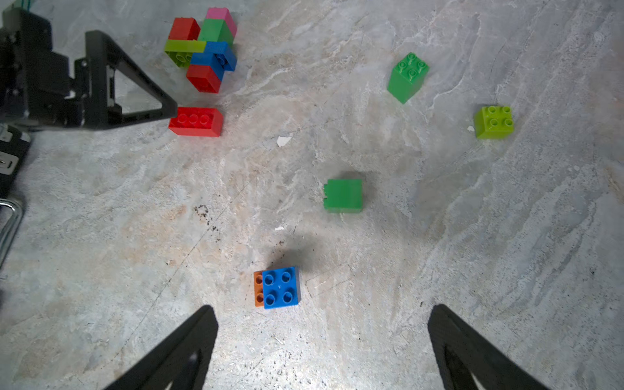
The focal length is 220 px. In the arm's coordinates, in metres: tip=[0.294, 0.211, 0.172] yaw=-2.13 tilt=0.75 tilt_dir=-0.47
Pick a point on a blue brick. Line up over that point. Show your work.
Blue brick: at (280, 292)
Spot straight below the gripper: (330, 282)
Error right in the picture ≈ -0.046 m
Error up in the picture ≈ -0.004 m
Picture right, in the arm's axes = (cos(yaw), sin(yaw)) = (cos(-2.13), sin(-2.13)) = (-0.531, -0.848)
Picture up, in the arm's axes = (-sin(yaw), cos(yaw)) = (0.848, -0.531)
Move = error right × picture right + error up × picture up = -0.046 × (-0.531, -0.848) + (-0.004) × (0.848, -0.531) = (0.021, 0.041) m
Goal = tip + move = (0.294, 0.211) + (0.021, 0.041) = (0.315, 0.252) m
Distance to move = √(0.021² + 0.041²) = 0.046 m
Lined up already (within 0.02 m)? 0.046 ≥ 0.02, so no
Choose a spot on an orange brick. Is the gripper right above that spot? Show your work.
Orange brick: at (258, 289)
Spot straight below the gripper: (330, 282)
Error right in the picture ≈ -0.073 m
Error up in the picture ≈ -0.004 m
Picture right, in the arm's axes = (cos(yaw), sin(yaw)) = (cos(-2.13), sin(-2.13)) = (-0.531, -0.848)
Picture up, in the arm's axes = (-sin(yaw), cos(yaw)) = (0.848, -0.531)
Move = error right × picture right + error up × picture up = -0.073 × (-0.531, -0.848) + (-0.004) × (0.848, -0.531) = (0.035, 0.064) m
Goal = tip + move = (0.294, 0.211) + (0.035, 0.064) = (0.329, 0.275) m
Distance to move = √(0.035² + 0.064²) = 0.073 m
Lined up (within 0.02 m)? 0.073 ≥ 0.02, so no
